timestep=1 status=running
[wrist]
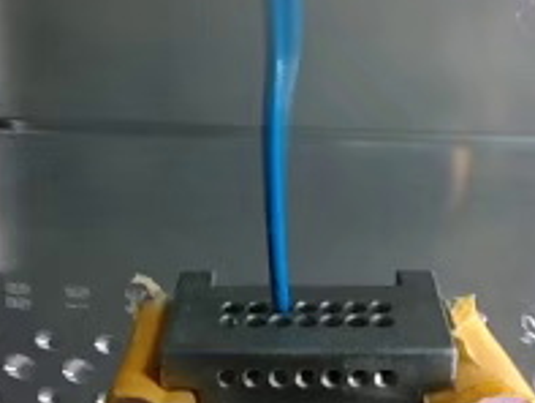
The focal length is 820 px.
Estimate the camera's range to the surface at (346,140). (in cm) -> 23 centimetres
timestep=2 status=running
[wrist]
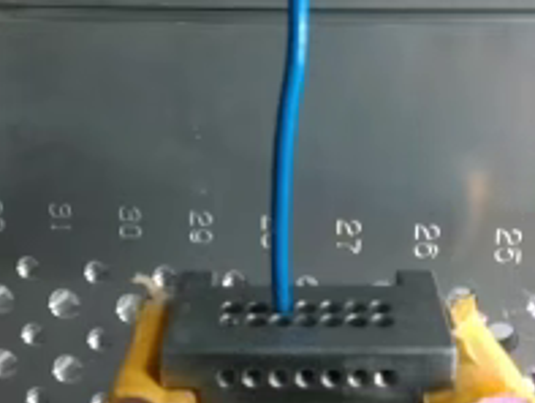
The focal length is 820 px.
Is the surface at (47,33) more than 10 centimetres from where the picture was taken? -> yes
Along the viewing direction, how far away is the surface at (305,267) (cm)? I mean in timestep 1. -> 24 centimetres
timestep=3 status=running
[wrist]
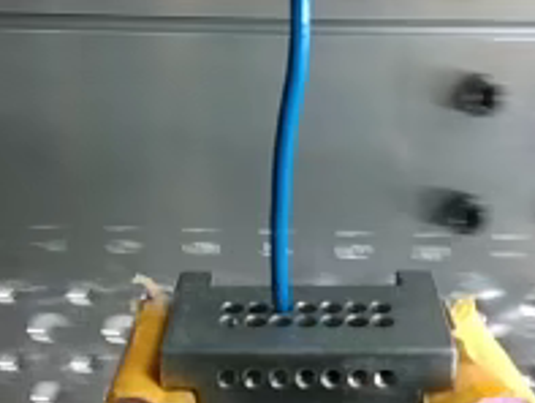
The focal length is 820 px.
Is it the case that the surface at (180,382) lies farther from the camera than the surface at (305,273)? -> no
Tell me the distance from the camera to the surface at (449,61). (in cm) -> 19 centimetres
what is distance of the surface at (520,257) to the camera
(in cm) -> 21 centimetres
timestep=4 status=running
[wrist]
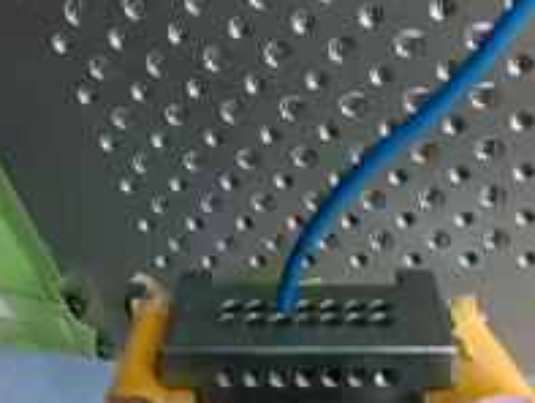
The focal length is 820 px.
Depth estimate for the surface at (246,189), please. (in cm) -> 30 centimetres
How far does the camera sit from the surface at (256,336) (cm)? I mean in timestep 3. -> 11 centimetres
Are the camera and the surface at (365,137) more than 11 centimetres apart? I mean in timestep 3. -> yes
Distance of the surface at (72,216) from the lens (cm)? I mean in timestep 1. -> 25 centimetres
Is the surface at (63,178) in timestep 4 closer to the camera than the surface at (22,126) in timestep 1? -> no
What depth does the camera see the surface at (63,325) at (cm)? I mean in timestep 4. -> 38 centimetres
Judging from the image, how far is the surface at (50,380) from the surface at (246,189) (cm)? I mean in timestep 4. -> 20 centimetres
